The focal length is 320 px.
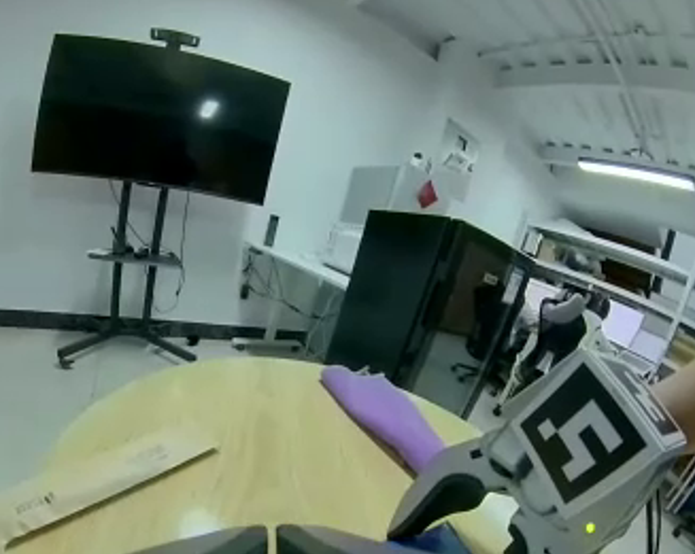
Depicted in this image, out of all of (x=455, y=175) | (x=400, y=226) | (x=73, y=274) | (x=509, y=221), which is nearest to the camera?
(x=400, y=226)

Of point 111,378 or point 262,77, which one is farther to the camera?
point 262,77

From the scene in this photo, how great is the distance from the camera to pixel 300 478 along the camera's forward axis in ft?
1.234

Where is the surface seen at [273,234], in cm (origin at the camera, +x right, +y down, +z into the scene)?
(-74.8, -45.4, 330.0)

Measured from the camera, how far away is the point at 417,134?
4.211 metres

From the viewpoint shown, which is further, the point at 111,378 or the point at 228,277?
the point at 228,277

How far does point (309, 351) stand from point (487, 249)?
2719mm

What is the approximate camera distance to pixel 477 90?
15.154 ft

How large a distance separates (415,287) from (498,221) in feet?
15.658

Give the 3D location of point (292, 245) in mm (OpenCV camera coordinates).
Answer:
(-593, -360, 3541)

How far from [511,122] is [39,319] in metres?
6.804

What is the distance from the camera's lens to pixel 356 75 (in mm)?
3550

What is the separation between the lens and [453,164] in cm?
452.7

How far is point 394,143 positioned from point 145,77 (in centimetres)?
284.2

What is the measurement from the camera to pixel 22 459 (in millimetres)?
870

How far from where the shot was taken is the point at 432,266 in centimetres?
135.3

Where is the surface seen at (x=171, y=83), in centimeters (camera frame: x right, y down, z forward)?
(-117.4, -147.8, 204.2)

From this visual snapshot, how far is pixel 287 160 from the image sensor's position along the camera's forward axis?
3.309 metres

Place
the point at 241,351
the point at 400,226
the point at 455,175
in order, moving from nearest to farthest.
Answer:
the point at 400,226, the point at 241,351, the point at 455,175

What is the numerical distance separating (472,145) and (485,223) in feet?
4.125

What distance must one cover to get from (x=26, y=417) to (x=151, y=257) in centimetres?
135.5

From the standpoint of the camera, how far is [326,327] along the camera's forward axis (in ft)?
12.117

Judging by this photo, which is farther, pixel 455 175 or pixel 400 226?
pixel 455 175
